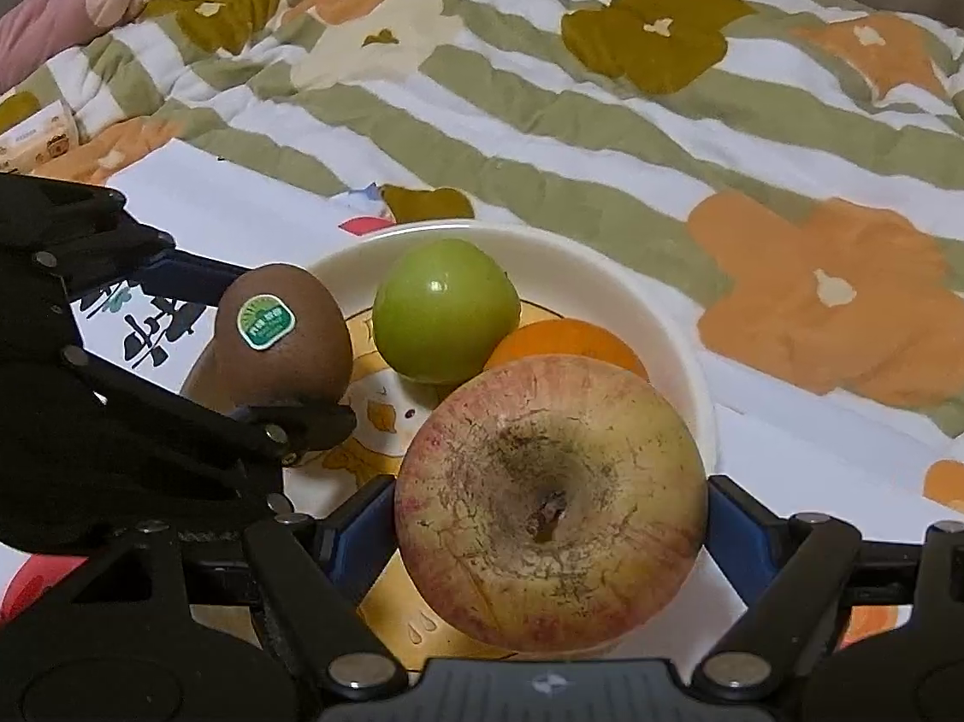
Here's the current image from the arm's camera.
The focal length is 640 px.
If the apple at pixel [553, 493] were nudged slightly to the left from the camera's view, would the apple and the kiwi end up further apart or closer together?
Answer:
Closer together.
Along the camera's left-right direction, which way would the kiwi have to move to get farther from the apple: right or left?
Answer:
Left.
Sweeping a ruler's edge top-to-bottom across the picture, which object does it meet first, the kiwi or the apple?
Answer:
The kiwi.
